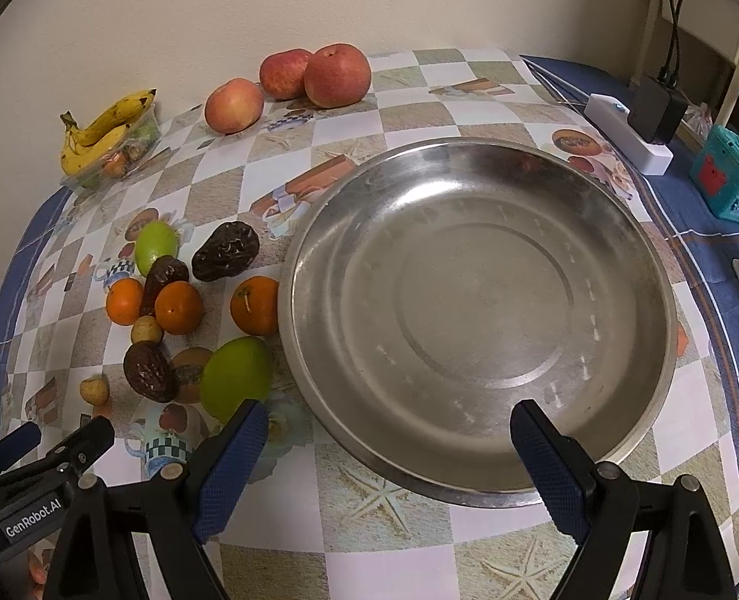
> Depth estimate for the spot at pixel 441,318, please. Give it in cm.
18.8 cm
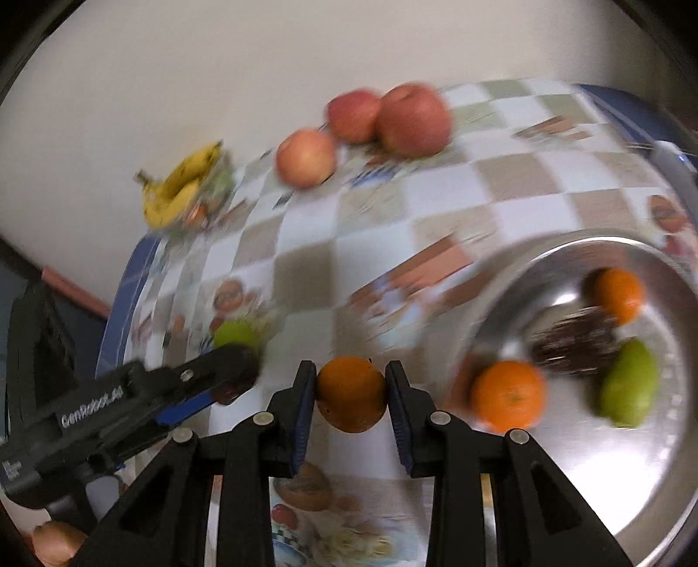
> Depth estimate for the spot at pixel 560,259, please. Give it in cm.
11.9 cm
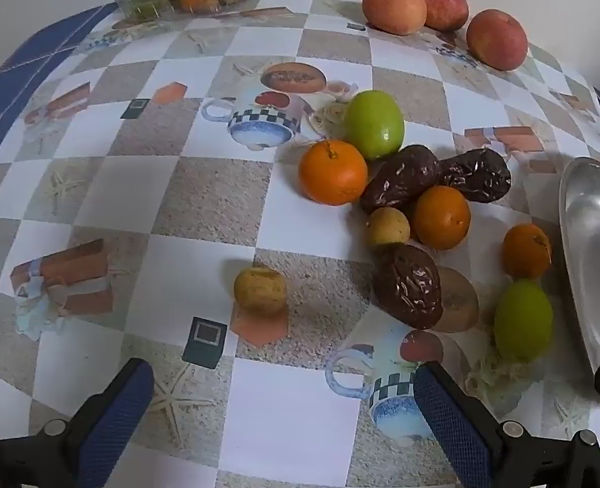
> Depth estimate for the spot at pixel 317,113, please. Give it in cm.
22.0 cm
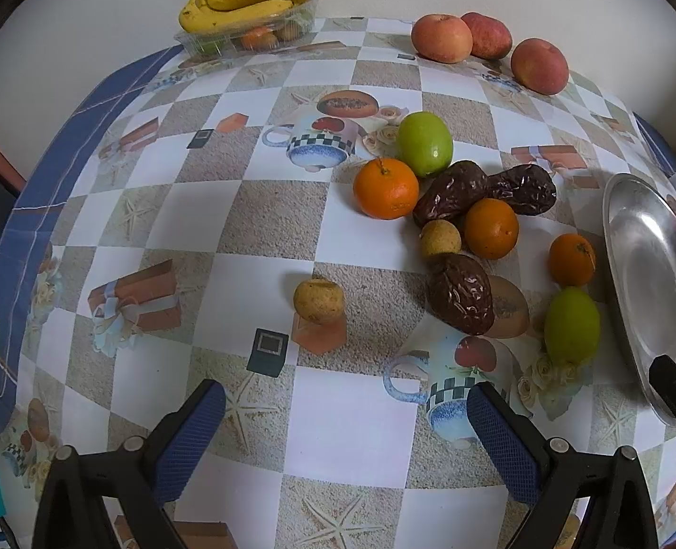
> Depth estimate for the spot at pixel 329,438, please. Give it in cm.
13.4 cm
